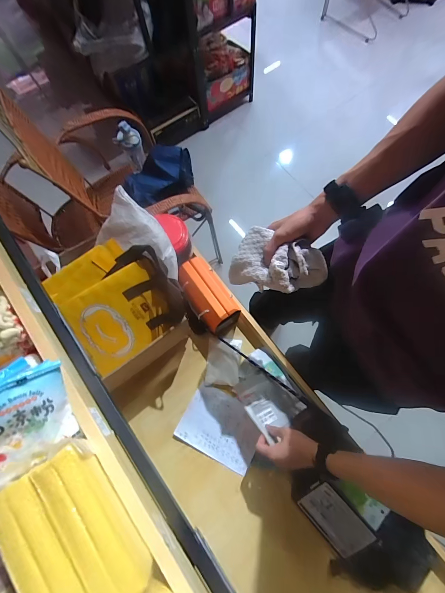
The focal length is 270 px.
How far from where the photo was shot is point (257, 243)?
51.3 centimetres

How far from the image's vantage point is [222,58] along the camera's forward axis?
5.835 ft

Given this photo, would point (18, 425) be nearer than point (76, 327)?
Yes

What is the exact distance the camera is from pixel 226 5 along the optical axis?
5.049 feet

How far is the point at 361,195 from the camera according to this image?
0.435 metres

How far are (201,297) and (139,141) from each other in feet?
2.581

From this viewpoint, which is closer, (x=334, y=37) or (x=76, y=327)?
(x=76, y=327)

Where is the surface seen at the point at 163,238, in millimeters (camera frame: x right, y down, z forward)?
(-134, -132, 638)

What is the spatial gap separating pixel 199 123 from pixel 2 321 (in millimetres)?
2001

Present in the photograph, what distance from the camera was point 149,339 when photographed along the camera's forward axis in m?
0.651

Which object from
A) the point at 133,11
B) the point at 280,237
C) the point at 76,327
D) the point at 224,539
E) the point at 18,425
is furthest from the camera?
the point at 133,11

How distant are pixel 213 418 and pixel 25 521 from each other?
51.7 centimetres

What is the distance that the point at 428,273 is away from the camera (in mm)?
286

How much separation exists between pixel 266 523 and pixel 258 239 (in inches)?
26.57

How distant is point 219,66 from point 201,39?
21.6 cm

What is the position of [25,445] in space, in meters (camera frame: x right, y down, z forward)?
(-0.199, 0.152, 0.279)

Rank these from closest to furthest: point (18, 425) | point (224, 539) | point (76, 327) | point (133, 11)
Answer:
point (18, 425) < point (76, 327) < point (224, 539) < point (133, 11)

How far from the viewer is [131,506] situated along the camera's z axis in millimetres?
284

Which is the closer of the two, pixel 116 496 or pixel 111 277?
pixel 116 496

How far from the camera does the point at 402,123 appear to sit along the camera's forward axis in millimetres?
367

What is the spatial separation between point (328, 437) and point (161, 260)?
637 millimetres

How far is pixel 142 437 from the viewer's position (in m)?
0.678

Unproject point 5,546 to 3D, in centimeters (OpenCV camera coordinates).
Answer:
(-18.6, 21.5, 23.3)
